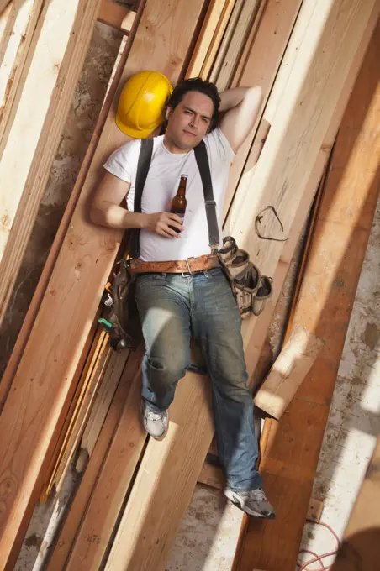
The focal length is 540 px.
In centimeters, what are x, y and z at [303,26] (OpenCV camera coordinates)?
(71, -161, 337)

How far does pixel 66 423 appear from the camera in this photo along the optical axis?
332 centimetres

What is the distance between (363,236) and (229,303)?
1068 mm

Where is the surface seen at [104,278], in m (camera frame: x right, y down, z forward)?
(-0.50, -0.04, 3.21)

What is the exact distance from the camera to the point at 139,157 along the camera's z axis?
2986 millimetres

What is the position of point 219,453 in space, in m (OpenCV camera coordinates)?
(0.17, 0.99, 3.21)

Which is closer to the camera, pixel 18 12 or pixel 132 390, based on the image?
pixel 18 12

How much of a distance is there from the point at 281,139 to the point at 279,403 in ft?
5.35

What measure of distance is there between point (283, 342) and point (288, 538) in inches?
47.9

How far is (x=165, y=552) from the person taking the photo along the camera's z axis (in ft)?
10.6

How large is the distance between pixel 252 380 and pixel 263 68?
1944mm

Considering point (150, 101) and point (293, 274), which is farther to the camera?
point (293, 274)

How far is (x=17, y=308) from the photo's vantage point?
11.5ft

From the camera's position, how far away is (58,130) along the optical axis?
2889 mm

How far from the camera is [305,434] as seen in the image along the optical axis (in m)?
3.43

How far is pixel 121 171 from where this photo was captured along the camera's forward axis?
118 inches

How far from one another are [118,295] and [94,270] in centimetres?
25

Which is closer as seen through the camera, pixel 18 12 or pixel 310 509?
pixel 18 12

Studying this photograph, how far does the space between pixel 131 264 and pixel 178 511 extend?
4.95 ft

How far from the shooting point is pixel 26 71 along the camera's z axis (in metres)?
2.61

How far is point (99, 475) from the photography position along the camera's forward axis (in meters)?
3.31
